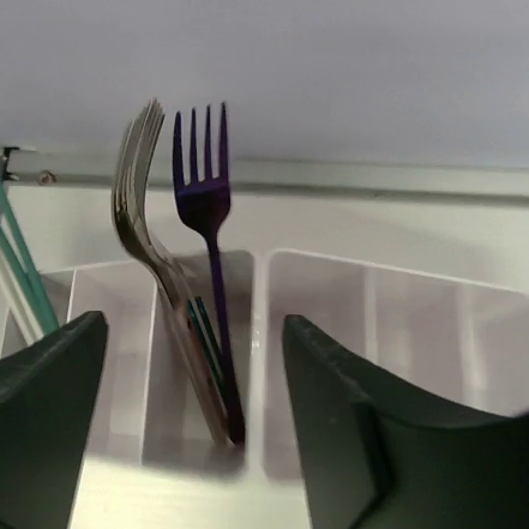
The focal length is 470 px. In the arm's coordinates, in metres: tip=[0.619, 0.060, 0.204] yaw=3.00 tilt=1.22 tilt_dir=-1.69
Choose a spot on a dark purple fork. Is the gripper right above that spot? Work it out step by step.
Dark purple fork: pixel (204, 202)
Going straight down, the gripper lands at: (212, 360)
Offset right in the image ~ 0.001 m
Offset up in the image ~ 0.056 m
Image right, in the arm's axes = (cos(yaw), sin(yaw)) = (cos(3.00), sin(3.00)) = (-0.990, 0.141)
Image up, in the arm's axes = (-sin(yaw), cos(yaw)) = (-0.141, -0.990)
Move = offset right * image right + offset up * image up = 0.001 * (-0.990, 0.141) + 0.056 * (-0.141, -0.990) = (-0.009, -0.055) m
Goal = tip + move = (0.619, 0.060) + (-0.009, -0.055) = (0.610, 0.005) m
Length of the move = sqrt((-0.009)**2 + (-0.055)**2) = 0.056 m
Lined up (within 0.02 m)? 0.056 >= 0.02, so no
